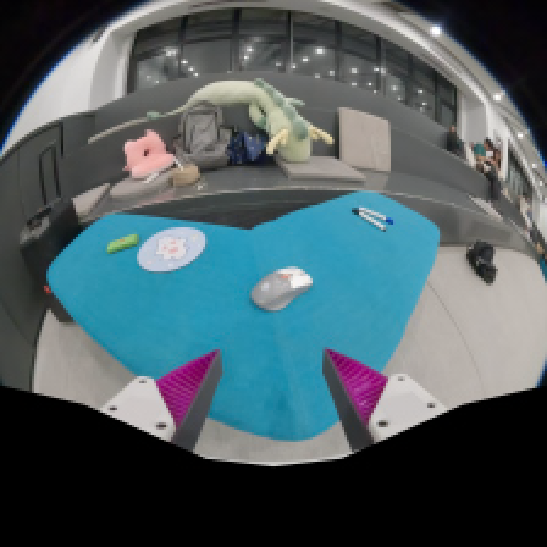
Which side of the round white disc is the inner side, facing the mouse, in the image, left or right?
right
If the round white disc were dragged vertically to the bottom of the photo, would the bottom-right quarter contain it?
no
